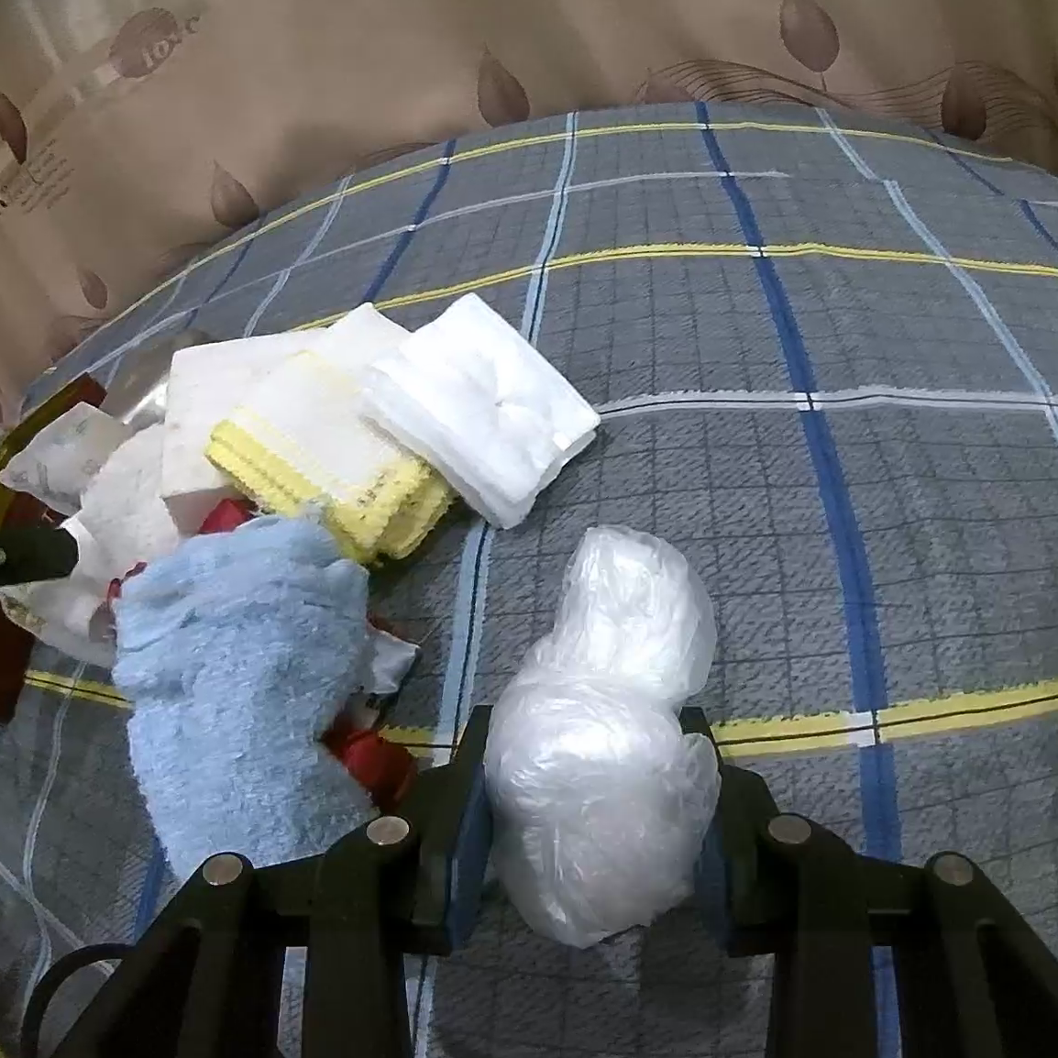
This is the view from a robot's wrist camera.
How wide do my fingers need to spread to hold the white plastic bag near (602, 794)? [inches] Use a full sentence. Width-wise, the white plastic bag near (602, 794) comes in at 1.5 in.
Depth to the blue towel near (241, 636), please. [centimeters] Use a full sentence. The blue towel near (241, 636) is at a depth of 10.2 cm.
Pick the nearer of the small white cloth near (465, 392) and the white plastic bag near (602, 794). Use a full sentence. Between the small white cloth near (465, 392) and the white plastic bag near (602, 794), the lens is nearest to the white plastic bag.
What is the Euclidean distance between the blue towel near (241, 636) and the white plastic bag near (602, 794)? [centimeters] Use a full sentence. Measured in 3D, the distance from the blue towel near (241, 636) to the white plastic bag near (602, 794) is 7.9 cm.
